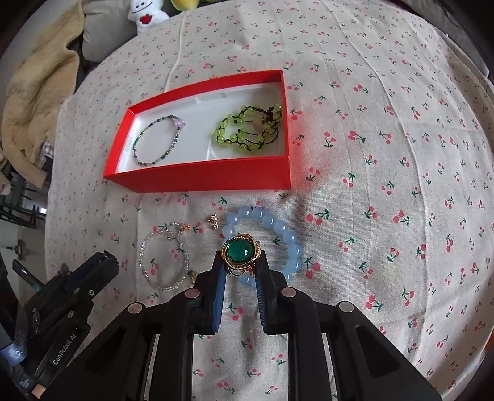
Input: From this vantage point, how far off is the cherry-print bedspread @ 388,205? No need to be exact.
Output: Looks like 13 centimeters.
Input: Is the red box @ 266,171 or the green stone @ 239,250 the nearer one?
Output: The closer one is the green stone.
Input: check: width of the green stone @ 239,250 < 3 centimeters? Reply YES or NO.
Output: YES
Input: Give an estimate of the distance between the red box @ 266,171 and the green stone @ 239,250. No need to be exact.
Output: I'd say 6 centimeters.
